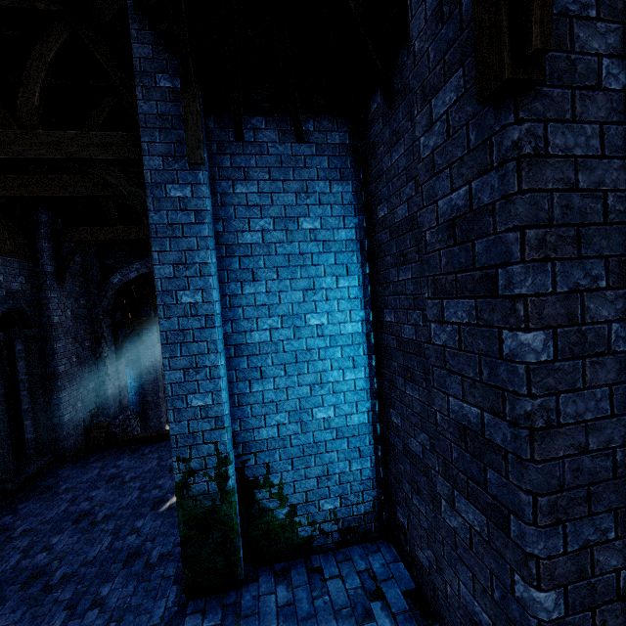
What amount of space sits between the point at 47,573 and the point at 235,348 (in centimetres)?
502

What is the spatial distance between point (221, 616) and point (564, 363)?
5390mm

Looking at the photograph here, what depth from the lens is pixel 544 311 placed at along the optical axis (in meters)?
1.78

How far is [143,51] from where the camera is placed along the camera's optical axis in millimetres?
4246

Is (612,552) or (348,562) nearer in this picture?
(612,552)

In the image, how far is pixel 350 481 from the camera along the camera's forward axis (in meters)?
5.30

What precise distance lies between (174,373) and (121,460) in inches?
269

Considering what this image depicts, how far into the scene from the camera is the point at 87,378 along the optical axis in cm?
1131

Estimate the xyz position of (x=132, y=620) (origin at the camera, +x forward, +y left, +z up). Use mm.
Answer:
(4336, 2500, -4261)

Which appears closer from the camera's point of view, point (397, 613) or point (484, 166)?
point (484, 166)

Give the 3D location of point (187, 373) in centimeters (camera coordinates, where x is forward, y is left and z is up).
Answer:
(447, 179, -86)

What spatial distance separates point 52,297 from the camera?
922 cm

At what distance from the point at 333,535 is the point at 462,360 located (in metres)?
4.55

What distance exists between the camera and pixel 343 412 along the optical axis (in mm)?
5242

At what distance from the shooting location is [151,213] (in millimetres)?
4320

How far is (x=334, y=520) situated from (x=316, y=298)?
374cm

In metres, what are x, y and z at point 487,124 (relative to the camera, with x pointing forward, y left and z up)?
(1.91, -1.06, 1.15)

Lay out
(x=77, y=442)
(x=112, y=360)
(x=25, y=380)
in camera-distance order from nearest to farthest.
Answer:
(x=25, y=380) < (x=77, y=442) < (x=112, y=360)

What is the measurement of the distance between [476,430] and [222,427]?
11.6ft

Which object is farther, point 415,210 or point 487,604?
point 415,210

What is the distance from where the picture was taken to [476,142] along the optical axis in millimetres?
2004

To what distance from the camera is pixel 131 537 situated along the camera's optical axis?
595 centimetres

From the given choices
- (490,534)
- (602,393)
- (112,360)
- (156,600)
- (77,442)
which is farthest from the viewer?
(112,360)
